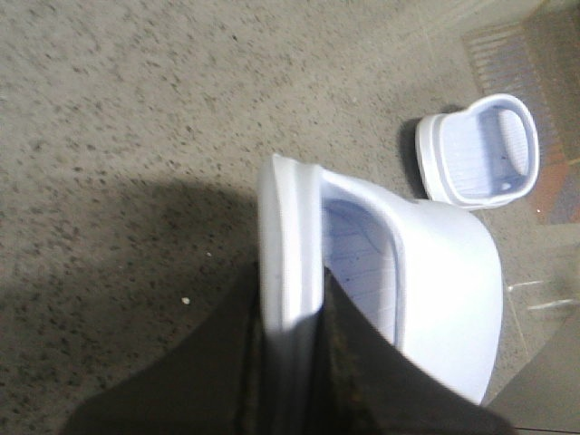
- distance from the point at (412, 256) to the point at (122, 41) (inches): 6.3
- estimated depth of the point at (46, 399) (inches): 5.8
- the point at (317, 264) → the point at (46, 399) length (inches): 4.3
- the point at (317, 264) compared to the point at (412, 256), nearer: point at (317, 264)
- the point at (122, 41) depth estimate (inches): 8.0
